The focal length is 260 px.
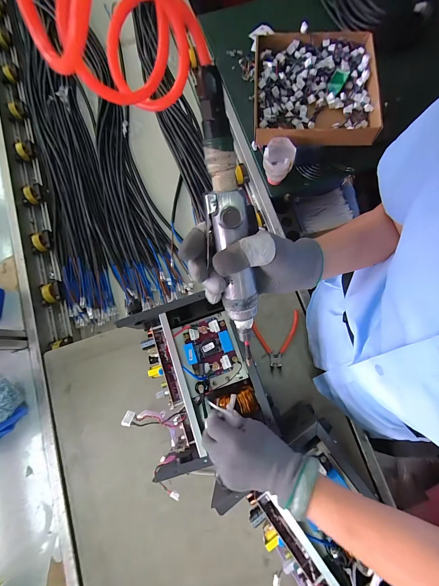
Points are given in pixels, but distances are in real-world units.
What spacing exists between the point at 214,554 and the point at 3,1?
1.766 meters

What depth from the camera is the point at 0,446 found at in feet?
1.937

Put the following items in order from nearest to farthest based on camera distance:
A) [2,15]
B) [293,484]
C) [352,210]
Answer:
[293,484] < [352,210] < [2,15]

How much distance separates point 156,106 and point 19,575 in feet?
2.802

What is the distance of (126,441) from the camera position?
1.882ft

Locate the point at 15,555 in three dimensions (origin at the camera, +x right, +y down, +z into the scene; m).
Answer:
(-0.401, 0.519, 0.553)

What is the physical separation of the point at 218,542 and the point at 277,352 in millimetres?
386

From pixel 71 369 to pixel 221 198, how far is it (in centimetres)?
56.5

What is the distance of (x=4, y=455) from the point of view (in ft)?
1.928

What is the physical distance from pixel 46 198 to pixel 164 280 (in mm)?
410

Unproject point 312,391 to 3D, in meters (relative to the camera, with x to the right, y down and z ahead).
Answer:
(0.201, 0.210, 0.552)

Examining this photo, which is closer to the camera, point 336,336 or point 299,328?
point 336,336

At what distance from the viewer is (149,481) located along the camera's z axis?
21.80 inches

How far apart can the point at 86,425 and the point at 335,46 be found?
1.011m

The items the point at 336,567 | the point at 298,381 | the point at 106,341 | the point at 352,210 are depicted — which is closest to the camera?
the point at 336,567

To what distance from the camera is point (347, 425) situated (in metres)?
0.525

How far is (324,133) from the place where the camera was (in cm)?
53.4

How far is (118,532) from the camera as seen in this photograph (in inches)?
21.13

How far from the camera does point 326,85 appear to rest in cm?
58.7

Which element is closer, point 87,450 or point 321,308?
point 321,308

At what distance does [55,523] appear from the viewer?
55.6 centimetres

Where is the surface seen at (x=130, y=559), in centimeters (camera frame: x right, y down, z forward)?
(-17.1, 51.9, 53.0)

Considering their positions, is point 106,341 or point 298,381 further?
point 106,341
